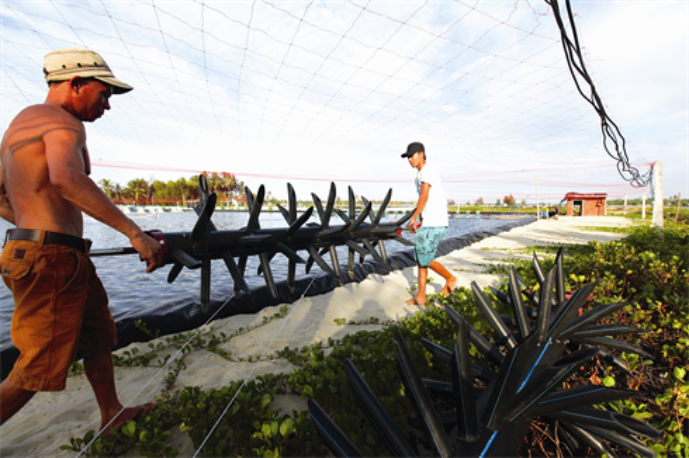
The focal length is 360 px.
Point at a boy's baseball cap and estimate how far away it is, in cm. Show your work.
Location: (80, 68)
Opposite edges: (44, 58), (132, 87)
Span in the image = √((132 - 44)² + (87 - 58)²) = 93 px
Physical span ≈ 25.0 cm
Depth = focal length × physical span / span in the image = 360 × 25.0 / 93 = 96.8 cm
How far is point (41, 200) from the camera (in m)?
0.969
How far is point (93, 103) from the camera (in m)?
0.998
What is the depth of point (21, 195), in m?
0.964
